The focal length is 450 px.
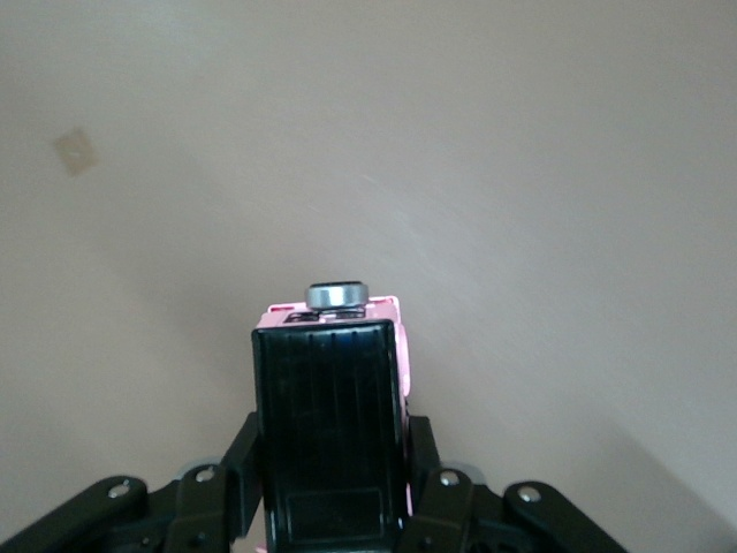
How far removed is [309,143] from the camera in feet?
0.97

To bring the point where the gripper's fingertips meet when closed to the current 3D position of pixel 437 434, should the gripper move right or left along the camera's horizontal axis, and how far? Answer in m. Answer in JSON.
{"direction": "right", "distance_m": 0.053}

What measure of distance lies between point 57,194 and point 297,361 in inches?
10.36

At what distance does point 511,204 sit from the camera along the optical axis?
29.1 cm

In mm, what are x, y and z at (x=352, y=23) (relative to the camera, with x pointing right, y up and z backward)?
(-12, 172, -298)

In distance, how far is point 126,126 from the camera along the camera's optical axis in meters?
0.30

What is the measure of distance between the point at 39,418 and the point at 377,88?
1.025ft

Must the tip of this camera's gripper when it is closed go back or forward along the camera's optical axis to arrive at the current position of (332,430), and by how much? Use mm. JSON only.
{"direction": "back", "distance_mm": 27}

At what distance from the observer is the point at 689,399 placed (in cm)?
28.4

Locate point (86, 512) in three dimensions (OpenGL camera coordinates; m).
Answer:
(-0.065, -0.053, -0.101)

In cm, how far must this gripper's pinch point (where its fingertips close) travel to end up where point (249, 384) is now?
14.3

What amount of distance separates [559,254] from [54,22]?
374 mm

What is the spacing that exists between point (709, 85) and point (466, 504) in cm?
32.8

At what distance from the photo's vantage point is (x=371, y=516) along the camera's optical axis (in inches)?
5.39

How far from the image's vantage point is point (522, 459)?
285 millimetres

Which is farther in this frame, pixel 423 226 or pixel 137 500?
pixel 423 226

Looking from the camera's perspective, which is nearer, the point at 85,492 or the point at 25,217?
the point at 85,492

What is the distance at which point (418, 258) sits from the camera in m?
0.29

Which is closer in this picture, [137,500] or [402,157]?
[137,500]

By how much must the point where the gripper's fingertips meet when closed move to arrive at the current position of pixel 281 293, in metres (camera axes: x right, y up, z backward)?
(-0.048, 0.050, -0.128)

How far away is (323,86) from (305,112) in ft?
0.07

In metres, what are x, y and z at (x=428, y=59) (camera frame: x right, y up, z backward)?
(0.038, 0.146, -0.296)

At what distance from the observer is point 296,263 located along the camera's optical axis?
0.959 feet

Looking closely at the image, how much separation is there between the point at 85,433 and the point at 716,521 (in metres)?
0.41

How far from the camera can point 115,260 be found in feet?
0.97
